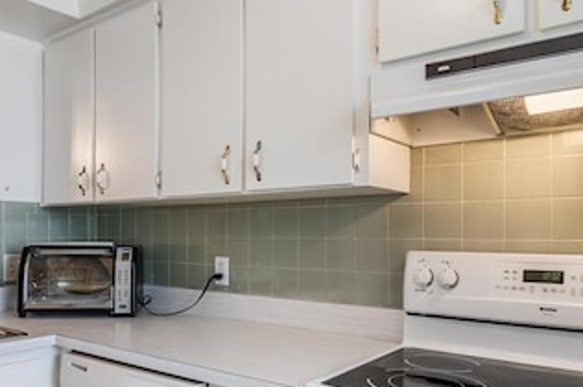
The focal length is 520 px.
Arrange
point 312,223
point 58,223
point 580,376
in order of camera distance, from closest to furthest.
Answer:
point 580,376 → point 312,223 → point 58,223

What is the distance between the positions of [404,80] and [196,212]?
109cm

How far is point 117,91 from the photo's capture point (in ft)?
6.62

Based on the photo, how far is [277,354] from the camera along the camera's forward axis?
4.60 ft

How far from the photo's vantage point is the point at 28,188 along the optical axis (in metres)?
2.28

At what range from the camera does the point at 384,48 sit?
56.5 inches

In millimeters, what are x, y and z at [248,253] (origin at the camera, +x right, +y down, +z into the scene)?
(-177, 239, 2007)

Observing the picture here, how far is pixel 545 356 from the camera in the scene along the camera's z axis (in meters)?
1.33

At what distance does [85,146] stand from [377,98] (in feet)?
4.20

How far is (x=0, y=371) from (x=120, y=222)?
1.05 metres

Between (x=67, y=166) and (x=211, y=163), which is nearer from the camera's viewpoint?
(x=211, y=163)

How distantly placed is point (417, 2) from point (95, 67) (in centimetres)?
131

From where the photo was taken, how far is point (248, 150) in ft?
5.40

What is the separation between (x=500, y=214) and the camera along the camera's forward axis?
1.53 meters

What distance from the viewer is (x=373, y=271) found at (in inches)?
67.9

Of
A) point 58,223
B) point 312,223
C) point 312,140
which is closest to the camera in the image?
point 312,140

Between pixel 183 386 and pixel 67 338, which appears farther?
pixel 67 338

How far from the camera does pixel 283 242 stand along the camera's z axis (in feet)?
6.34

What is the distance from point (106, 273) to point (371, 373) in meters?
1.29

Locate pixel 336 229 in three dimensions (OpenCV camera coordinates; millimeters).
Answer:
(143, 132, 1822)

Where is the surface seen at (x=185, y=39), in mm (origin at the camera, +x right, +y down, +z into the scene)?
(-376, -521, 1829)

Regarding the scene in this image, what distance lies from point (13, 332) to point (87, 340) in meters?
0.31

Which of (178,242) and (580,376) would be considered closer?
(580,376)
